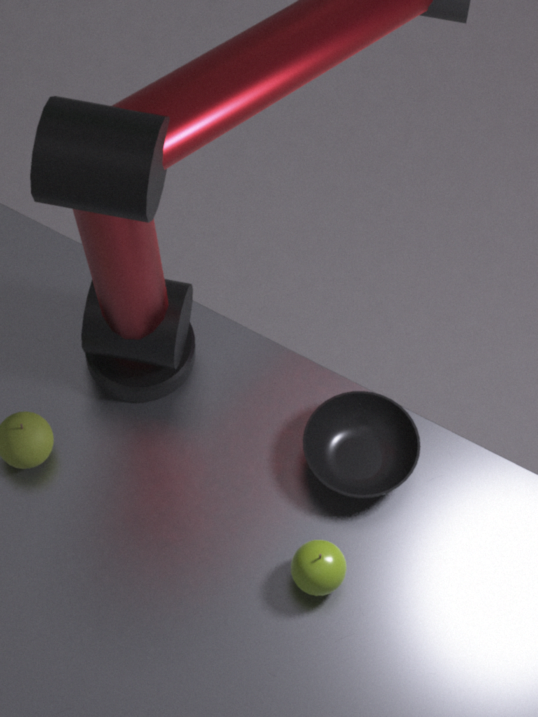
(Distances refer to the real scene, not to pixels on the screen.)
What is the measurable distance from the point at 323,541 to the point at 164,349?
287mm

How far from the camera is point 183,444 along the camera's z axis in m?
2.098

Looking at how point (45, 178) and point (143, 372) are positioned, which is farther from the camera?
point (143, 372)

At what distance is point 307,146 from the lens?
319.2 centimetres

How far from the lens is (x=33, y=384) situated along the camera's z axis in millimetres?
2131

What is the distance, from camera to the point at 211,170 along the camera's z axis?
3.162 metres

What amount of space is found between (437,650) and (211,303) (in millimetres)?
1167

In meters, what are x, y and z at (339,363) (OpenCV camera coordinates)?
(0.120, 0.008, 2.982)

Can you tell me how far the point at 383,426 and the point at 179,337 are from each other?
0.880 feet

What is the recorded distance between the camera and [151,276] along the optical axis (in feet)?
6.177

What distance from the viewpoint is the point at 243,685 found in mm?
1959

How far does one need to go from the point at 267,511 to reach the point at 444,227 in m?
1.178

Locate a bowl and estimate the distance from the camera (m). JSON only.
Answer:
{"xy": [361, 444], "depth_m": 2.100}

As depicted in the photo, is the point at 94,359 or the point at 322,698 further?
the point at 94,359

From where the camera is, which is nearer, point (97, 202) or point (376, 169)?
point (97, 202)

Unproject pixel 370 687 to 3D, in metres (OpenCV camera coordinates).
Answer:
(0.113, 0.369, 1.961)

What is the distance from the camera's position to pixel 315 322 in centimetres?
301.9

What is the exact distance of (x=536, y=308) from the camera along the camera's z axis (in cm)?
304.3
